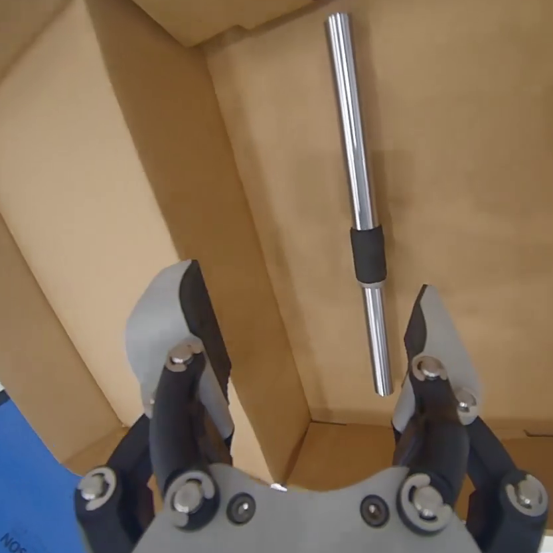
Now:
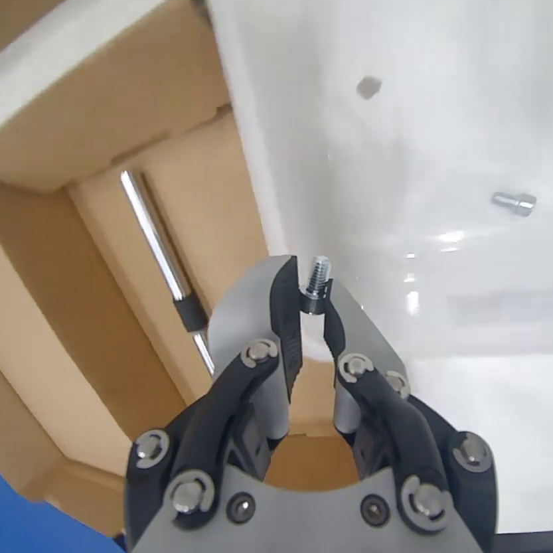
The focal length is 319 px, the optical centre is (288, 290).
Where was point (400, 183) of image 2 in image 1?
out of view
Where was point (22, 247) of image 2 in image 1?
[144, 115]
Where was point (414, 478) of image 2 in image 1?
on the gripper
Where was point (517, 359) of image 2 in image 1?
out of view
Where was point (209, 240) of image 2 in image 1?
[436, 147]
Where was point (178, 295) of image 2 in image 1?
[364, 222]
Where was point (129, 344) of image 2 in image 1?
[251, 290]
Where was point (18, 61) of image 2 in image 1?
out of view
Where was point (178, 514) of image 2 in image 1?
on the gripper
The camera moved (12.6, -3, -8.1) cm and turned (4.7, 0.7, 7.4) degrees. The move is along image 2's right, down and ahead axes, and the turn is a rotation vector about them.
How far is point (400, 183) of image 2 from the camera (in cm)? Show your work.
Match in image 1: out of view, so can't triangulate
Depth ≈ 19.4 cm
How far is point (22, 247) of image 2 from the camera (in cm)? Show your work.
Match in image 1: (144, 115)
Lens distortion: too large to triangulate
Depth ≈ 24.0 cm
